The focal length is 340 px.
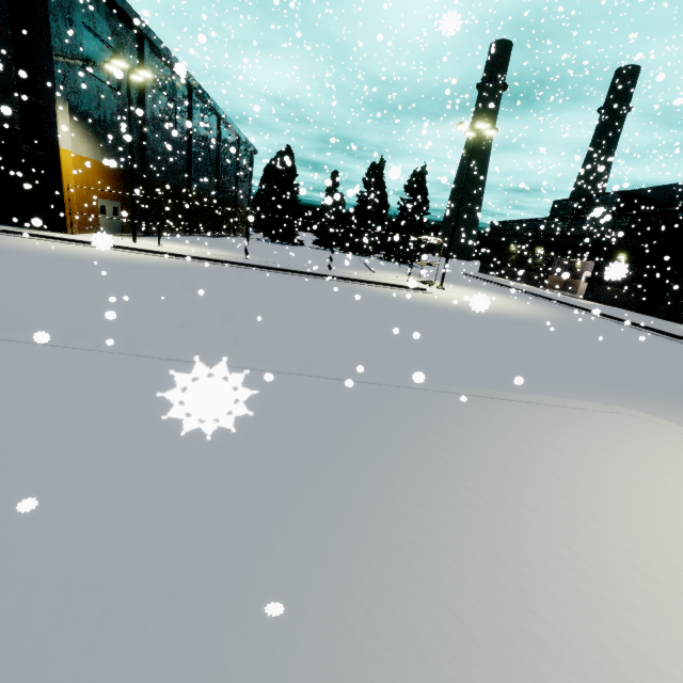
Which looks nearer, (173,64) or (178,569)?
(178,569)

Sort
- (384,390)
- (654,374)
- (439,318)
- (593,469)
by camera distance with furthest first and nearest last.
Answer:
(439,318), (654,374), (384,390), (593,469)

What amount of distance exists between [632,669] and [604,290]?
35535 mm

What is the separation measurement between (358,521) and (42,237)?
2527 cm

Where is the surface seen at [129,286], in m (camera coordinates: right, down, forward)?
(-7.18, -1.86, 11.58)

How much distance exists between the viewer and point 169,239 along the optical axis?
3080 cm

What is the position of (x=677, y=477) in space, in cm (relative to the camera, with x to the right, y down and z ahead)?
(437, 177, 444)

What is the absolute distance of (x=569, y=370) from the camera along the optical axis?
941cm

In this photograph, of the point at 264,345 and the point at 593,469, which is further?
the point at 264,345

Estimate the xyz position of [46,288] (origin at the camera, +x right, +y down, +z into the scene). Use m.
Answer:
(-8.53, -1.53, 9.87)

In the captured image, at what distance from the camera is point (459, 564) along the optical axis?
2738 millimetres

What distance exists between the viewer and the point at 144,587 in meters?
2.24

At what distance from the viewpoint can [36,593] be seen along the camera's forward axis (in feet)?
6.94

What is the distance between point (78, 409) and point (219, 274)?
13.6 m

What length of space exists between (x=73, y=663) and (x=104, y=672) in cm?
18

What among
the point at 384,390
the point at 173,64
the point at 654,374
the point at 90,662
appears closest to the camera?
the point at 90,662

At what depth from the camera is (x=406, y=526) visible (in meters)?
3.04

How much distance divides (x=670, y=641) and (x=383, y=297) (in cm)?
1546

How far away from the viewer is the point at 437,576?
2.61 meters

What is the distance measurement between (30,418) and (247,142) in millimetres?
65860

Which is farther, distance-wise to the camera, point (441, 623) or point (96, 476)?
point (96, 476)

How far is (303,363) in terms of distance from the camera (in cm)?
713

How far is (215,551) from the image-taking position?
2549 mm
